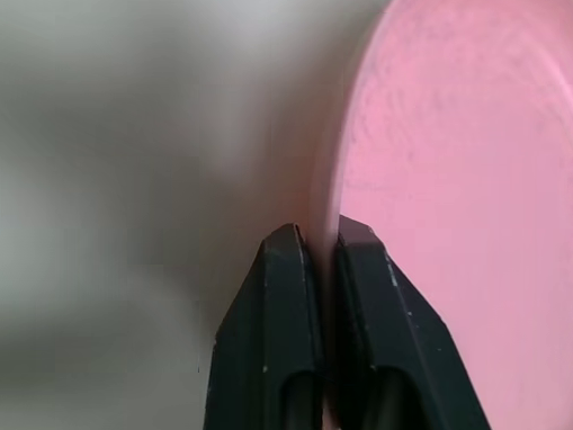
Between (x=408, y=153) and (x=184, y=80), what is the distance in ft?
0.220

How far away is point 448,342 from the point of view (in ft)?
0.215

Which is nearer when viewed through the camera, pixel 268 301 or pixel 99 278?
pixel 268 301

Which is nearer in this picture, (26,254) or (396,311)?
(396,311)

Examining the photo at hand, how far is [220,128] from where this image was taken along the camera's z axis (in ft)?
0.394

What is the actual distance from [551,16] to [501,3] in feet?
0.109

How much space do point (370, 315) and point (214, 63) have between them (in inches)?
3.46

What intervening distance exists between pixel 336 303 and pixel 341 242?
0.011m

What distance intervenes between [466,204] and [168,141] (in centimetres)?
9.7

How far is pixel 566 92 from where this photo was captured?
0.191 m

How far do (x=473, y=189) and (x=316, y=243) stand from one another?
91mm

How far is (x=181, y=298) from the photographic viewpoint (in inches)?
4.11

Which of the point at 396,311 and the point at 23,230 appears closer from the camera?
the point at 396,311

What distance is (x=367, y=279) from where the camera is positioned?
0.230ft

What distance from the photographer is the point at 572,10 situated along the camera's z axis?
0.617 ft

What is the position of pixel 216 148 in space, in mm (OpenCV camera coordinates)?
(-19, -18, 118)

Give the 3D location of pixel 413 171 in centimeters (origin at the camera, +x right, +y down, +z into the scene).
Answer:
(3.7, -1.3, 13.3)

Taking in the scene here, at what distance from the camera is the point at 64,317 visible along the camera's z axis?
9.2 cm

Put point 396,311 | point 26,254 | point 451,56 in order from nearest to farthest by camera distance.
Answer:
point 396,311
point 26,254
point 451,56

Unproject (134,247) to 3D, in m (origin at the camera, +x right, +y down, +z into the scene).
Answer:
(-0.036, 0.008, 0.103)

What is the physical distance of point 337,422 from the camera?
72mm

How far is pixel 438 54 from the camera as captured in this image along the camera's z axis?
14.2cm

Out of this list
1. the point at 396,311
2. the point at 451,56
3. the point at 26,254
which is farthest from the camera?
the point at 451,56
